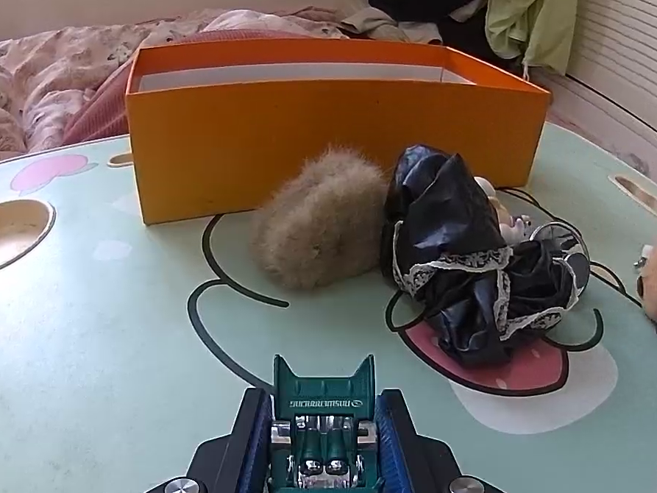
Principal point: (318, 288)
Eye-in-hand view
Q1. Where is the furry beige ball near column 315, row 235 located with respect to the camera? Answer as x, y, z in cm, with axes x forward, y left, z up.
A1. [15.8, 0.1, 1.9]

